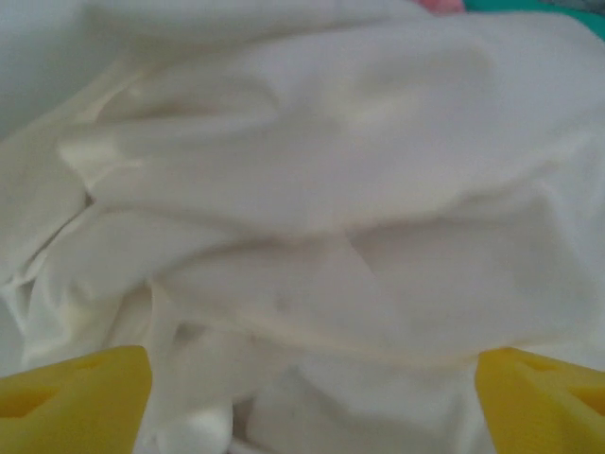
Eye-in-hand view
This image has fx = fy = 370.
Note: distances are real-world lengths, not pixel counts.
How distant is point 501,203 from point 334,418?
100 millimeters
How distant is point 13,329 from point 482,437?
195 millimeters
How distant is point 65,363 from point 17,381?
9 millimeters
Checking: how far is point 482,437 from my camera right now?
141 millimeters
